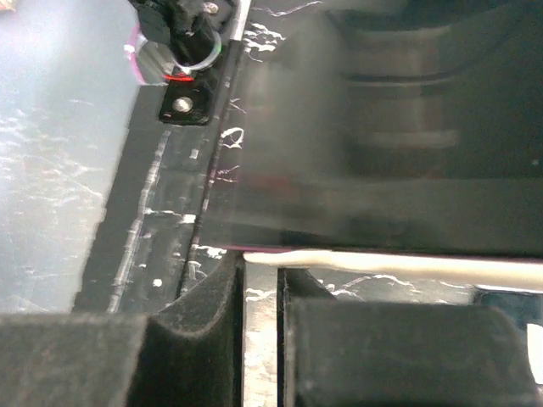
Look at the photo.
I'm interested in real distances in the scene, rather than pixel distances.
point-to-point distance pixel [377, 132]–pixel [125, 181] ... 12 in
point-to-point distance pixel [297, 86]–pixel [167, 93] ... 7 in
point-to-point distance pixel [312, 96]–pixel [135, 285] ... 11 in
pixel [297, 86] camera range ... 17 in
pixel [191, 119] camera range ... 18 in
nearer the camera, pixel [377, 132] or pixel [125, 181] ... pixel [377, 132]
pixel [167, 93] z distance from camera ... 19 in
